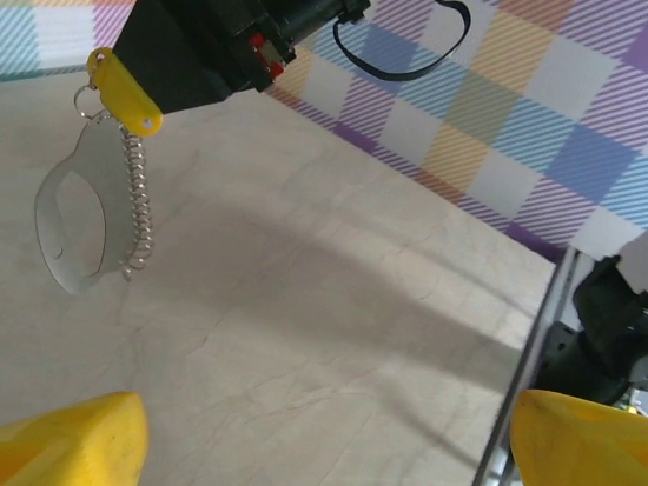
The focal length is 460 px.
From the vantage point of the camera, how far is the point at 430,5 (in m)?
0.68

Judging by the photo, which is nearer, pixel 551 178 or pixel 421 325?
pixel 421 325

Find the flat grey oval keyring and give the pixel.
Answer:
(71, 225)

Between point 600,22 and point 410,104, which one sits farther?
point 410,104

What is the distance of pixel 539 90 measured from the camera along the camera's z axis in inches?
25.60

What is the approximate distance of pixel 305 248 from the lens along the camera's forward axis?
0.52m

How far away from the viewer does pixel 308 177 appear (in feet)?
2.08

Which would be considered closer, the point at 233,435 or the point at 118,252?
the point at 118,252

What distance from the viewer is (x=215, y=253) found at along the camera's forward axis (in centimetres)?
46.8

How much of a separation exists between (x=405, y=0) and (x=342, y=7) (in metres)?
0.56

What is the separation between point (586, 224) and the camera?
685 mm

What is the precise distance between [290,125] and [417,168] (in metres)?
0.23

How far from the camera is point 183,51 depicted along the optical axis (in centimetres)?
21.4

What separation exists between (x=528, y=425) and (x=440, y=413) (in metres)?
0.34

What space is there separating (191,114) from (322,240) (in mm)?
297

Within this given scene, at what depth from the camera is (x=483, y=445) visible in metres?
0.39

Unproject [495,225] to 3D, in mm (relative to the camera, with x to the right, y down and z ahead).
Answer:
(283, -29, 762)

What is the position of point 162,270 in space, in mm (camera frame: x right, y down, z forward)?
(-151, 25, 431)
